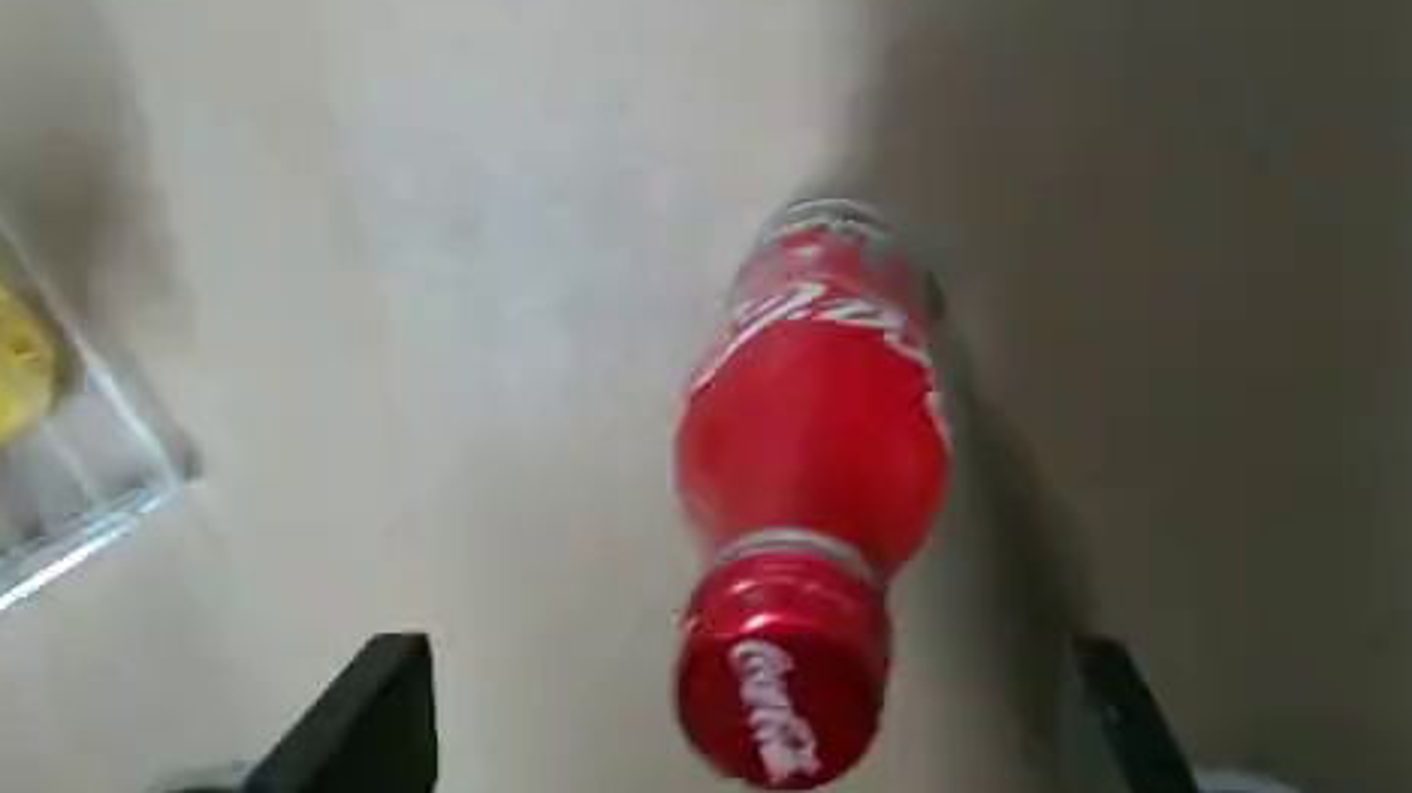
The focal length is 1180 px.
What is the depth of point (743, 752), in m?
0.15
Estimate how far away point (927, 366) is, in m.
0.23
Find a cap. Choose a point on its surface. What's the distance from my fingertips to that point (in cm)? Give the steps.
Where the fingertips would meet: at (754, 668), depth ≈ 15.6 cm
Cap: at (788, 634), depth ≈ 15.1 cm
Forward = object depth − fingertip depth = 15.1 − 15.6 = -0.5 cm
Right of the fingertips ≈ 0.5 cm
Down from the fingertips ≈ -0.6 cm
Distance = √(forward² + right² + down²) = √((-0.5)² + 0.5² + (-0.6)²) = 0.9 cm
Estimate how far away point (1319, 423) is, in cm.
32.6
